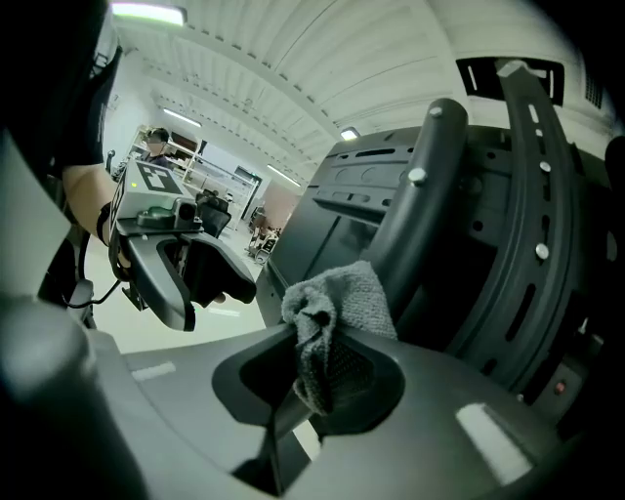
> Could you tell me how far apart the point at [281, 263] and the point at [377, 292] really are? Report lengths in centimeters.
Around 42.0 centimeters, point to point.
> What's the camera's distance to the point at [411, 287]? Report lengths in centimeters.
I'd estimate 10.5 centimeters.
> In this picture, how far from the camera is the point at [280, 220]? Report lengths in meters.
Its depth is about 5.402 meters.
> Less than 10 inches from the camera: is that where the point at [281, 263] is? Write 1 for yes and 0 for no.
0
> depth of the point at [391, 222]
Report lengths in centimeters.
10.1 centimeters from the camera.
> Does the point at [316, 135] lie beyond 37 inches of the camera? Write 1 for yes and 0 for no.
1
